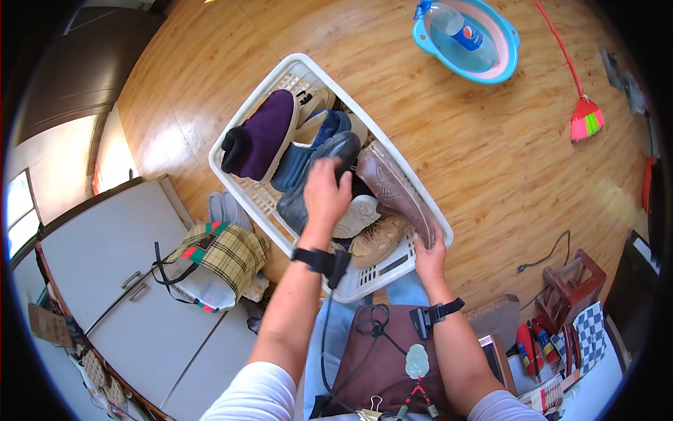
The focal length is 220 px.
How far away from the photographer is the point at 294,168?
511mm

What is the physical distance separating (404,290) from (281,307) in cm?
45.2

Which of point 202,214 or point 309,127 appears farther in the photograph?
point 202,214

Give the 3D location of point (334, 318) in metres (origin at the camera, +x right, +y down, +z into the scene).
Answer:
(-0.009, 0.322, 0.595)

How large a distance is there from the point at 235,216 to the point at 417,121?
2.604 ft

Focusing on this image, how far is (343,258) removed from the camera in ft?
1.180

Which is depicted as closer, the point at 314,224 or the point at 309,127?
the point at 314,224

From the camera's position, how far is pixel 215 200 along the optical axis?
0.841 metres

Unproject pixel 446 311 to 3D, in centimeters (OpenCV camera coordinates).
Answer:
(19.7, 17.9, 32.4)

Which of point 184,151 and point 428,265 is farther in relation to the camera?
point 184,151

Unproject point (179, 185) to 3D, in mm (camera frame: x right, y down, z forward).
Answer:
(-810, -139, 879)

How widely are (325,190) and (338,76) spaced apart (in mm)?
507

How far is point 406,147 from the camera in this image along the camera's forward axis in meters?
0.675

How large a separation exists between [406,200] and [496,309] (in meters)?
0.840

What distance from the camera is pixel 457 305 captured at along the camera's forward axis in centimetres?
32.8

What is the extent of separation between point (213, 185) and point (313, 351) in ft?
2.537

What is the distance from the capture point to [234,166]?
474mm

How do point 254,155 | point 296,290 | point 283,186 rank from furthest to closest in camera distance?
point 283,186 > point 254,155 > point 296,290

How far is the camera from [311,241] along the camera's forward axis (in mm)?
336

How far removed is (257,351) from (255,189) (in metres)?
0.434

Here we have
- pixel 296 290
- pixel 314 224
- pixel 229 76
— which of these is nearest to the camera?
pixel 296 290

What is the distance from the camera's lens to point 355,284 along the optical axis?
596 millimetres

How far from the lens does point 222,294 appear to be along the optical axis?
0.797 m
